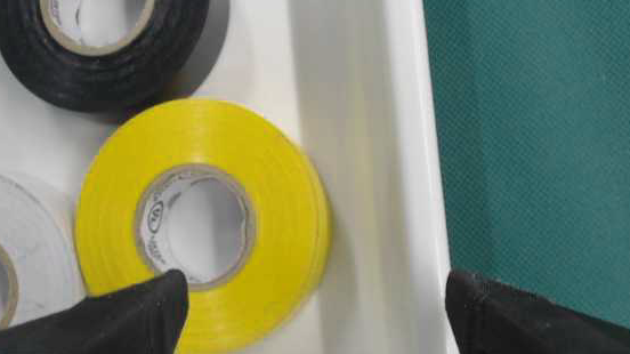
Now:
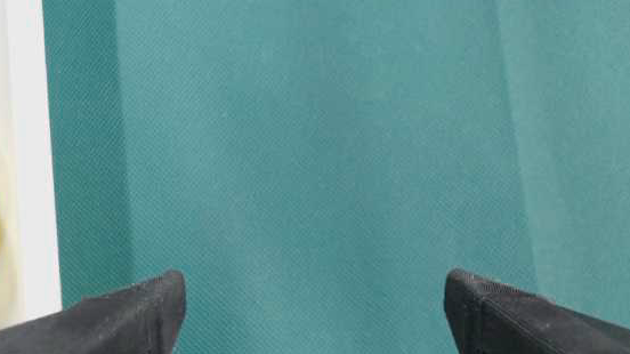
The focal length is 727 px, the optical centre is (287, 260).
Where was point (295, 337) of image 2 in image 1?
out of view
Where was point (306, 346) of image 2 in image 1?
out of view
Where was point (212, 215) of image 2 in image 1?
[581, 206]
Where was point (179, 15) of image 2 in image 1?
out of view
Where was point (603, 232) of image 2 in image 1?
out of view
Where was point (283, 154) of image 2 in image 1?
out of view
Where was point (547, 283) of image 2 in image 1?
out of view
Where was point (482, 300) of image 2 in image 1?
on the gripper
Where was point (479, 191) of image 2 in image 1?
out of view
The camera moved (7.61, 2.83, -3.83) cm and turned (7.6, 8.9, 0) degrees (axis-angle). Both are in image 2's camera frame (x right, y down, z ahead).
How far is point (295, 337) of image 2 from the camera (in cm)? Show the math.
Match in image 1: out of view, so can't triangulate
Estimated depth: about 24.5 cm
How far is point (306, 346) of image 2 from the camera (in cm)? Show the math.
Match in image 1: out of view, so can't triangulate
Estimated depth: about 24.4 cm
